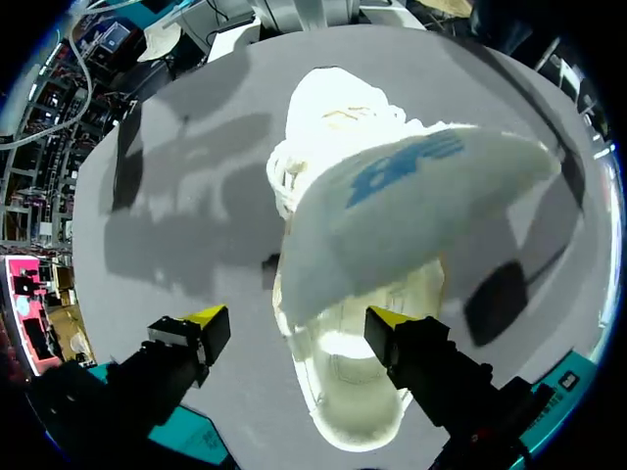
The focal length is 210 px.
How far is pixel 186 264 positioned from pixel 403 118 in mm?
295

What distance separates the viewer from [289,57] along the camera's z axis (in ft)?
0.662

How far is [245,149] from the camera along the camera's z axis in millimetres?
207

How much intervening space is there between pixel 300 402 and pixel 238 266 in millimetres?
180

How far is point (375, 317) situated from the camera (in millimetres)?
90

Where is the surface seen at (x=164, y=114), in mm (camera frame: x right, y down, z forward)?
(-242, -204, 245)

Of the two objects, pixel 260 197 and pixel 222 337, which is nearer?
pixel 222 337

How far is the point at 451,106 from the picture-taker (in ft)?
0.532

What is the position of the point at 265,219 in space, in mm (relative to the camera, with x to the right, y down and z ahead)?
(-41, -14, 200)

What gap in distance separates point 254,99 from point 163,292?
0.281 metres

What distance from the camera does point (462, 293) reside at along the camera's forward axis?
0.159m

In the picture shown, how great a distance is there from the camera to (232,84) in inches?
8.53

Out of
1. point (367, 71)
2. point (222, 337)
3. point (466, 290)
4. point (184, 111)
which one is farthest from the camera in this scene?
point (184, 111)

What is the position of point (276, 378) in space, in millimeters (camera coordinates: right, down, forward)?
(-34, 165, 194)

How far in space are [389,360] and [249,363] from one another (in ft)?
0.633

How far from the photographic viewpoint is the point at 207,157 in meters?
0.218

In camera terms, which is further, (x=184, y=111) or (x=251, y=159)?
(x=184, y=111)

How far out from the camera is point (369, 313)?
0.096 m

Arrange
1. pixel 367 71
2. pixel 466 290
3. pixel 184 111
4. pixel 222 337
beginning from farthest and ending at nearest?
1. pixel 184 111
2. pixel 367 71
3. pixel 466 290
4. pixel 222 337

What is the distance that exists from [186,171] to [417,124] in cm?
27.6

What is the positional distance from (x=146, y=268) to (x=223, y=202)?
0.571 ft

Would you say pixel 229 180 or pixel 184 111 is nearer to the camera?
pixel 229 180

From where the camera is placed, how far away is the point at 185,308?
220 mm
